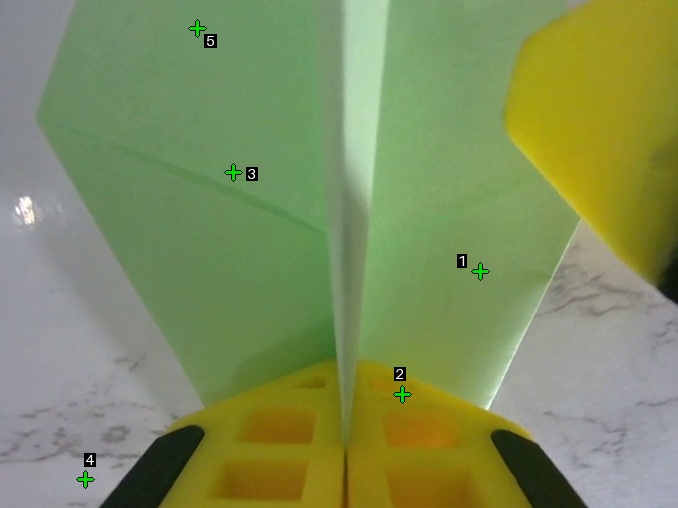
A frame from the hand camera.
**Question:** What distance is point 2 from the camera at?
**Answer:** 74 mm.

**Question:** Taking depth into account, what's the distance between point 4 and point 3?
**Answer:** 76 mm.

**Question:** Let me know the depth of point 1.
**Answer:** 105 mm.

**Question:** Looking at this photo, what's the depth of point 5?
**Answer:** 84 mm.

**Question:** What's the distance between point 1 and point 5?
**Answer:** 81 mm.

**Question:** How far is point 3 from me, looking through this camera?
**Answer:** 91 mm.

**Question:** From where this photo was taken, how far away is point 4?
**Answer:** 98 mm.

